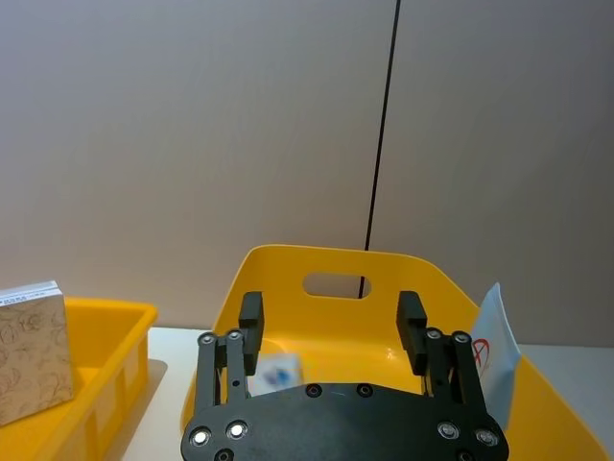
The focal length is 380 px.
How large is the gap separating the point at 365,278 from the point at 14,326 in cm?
34.0

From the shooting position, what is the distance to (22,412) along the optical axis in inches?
11.78

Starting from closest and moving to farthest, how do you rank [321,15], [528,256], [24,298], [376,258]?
[24,298], [321,15], [376,258], [528,256]

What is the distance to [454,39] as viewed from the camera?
1.277ft

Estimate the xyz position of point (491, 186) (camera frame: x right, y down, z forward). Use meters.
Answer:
(0.213, -0.051, 0.436)

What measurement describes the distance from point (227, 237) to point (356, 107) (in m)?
0.20

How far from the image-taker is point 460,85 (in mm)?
403

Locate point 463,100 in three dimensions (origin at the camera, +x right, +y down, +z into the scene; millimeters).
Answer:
(169, -141, 407)

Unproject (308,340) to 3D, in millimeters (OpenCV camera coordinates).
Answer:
(0, 130, 446)

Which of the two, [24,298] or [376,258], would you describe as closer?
[24,298]

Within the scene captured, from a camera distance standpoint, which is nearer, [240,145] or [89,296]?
[240,145]

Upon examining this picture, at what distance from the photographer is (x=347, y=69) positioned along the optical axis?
0.39 metres

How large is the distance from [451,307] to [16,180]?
47.1 centimetres

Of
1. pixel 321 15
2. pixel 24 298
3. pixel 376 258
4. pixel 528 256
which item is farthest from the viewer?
pixel 528 256

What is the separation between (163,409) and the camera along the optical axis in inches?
13.08

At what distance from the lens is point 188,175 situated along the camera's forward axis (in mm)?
412

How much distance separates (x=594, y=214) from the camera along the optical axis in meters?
0.45

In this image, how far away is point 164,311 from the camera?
455 millimetres

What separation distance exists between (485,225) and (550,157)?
0.10 meters

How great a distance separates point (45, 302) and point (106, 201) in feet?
0.50

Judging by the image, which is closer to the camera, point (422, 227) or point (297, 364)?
point (297, 364)

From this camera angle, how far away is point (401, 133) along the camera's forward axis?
413mm

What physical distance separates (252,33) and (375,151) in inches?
6.91
